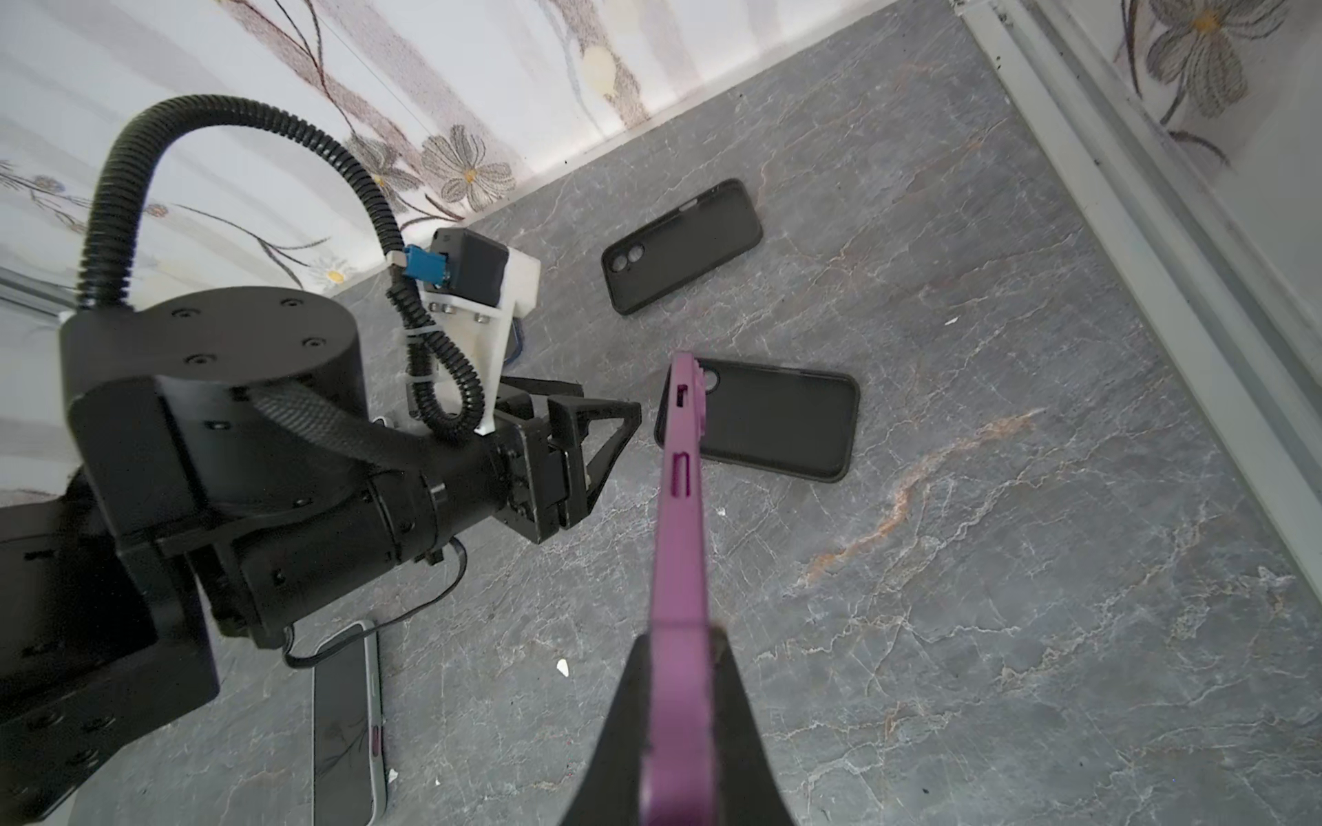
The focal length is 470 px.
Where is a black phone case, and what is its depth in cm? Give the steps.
Location: (709, 230)
Endpoints: (607, 286), (753, 206)
Size in pixels = √((753 − 607)² + (286 − 206)²) = 166 px
Real size ≈ 15.2 cm
Distance = focal length × real size ÷ size in pixels = 470 × 15.2 ÷ 166 = 43.0 cm
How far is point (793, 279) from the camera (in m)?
0.381
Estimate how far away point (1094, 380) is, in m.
0.279
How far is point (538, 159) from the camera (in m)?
0.576
